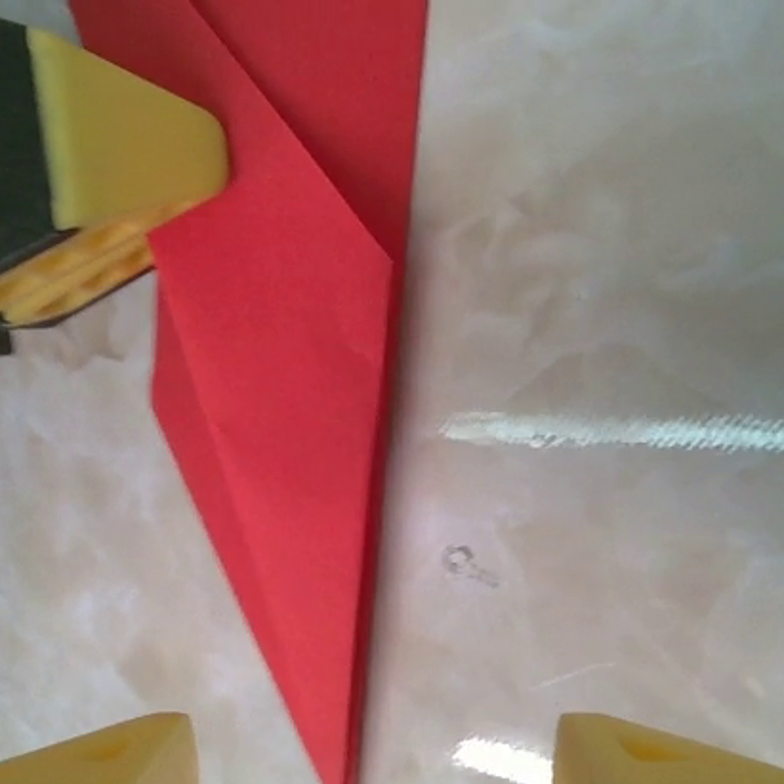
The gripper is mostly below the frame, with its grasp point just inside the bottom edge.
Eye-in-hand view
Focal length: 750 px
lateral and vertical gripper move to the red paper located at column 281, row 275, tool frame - left 20 millimeters and up 39 millimeters
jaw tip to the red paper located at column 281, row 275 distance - 106 millimeters
